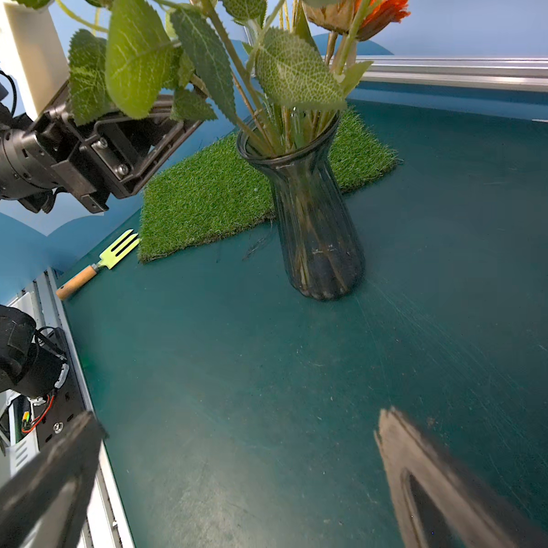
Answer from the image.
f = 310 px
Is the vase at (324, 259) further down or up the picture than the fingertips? up
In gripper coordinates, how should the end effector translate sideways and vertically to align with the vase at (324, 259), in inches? right by 4.1 inches; down by 2.7 inches
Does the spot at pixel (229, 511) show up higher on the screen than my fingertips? no
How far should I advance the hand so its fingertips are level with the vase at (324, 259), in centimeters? 26.4 centimeters
